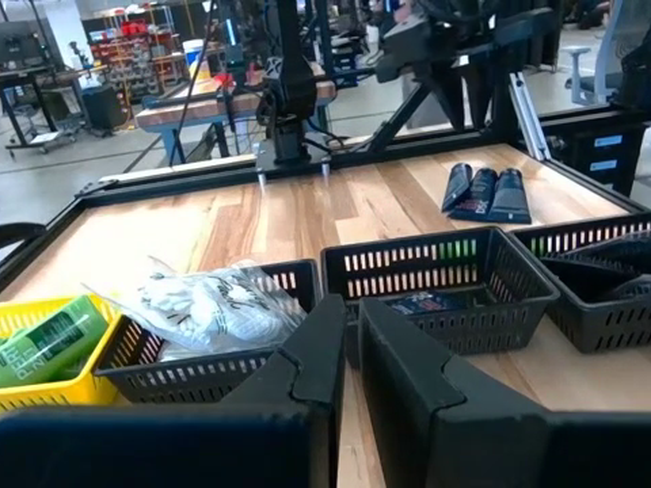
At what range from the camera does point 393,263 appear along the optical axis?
15.27 inches

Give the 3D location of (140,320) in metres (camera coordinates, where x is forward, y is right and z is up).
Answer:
(0.294, -0.126, -0.052)

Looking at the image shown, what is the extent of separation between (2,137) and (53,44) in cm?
157.8

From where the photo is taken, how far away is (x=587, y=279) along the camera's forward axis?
310mm

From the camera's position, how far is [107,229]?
0.654 meters

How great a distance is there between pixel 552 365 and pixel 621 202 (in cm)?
29.3

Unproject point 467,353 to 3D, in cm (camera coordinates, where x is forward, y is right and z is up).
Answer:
(31.6, 10.1, -7.8)

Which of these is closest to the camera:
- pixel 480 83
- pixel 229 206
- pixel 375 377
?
pixel 375 377

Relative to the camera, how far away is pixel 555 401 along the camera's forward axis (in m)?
0.276

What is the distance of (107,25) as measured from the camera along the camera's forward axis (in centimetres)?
383.9

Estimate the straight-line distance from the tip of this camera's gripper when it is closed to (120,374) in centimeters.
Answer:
23.2

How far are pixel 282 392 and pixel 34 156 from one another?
16.866 ft

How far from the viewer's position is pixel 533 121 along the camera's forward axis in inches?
25.60

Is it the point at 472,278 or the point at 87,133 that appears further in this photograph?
the point at 87,133

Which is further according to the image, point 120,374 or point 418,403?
point 120,374

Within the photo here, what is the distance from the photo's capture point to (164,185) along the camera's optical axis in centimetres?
76.5

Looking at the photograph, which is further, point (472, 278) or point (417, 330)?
point (472, 278)

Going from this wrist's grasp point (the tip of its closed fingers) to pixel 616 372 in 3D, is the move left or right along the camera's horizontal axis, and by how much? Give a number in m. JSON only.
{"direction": "right", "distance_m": 0.184}

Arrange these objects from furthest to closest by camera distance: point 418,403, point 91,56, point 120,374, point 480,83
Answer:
point 91,56, point 480,83, point 120,374, point 418,403

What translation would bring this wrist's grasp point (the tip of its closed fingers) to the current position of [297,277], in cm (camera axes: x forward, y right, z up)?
(26.4, -3.0, -0.8)

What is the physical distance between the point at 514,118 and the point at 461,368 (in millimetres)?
742

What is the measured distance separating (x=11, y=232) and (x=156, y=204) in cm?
21.1

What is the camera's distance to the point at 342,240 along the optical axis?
0.517 metres

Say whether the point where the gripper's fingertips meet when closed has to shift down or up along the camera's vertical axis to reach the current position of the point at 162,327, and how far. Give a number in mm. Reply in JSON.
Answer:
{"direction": "down", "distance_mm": 36}

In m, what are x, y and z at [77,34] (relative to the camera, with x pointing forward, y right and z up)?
(3.859, -2.225, 1.883)

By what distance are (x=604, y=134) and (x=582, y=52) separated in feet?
7.642

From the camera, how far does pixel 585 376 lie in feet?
0.953
